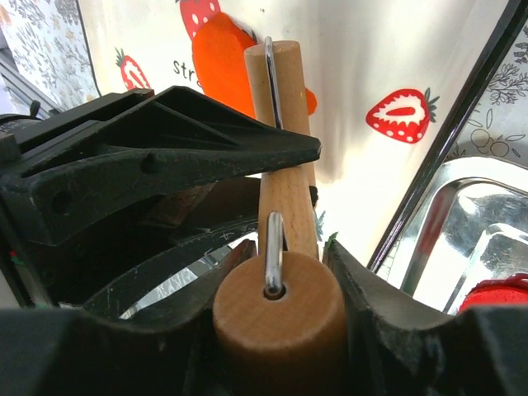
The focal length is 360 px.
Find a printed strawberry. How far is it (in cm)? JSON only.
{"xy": [398, 117], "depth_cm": 19.8}
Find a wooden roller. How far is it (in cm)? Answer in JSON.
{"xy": [280, 318], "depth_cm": 7.8}
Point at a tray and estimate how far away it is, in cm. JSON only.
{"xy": [506, 223], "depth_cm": 18.9}
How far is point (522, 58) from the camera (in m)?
0.151
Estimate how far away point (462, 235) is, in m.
0.211
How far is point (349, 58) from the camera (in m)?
0.199
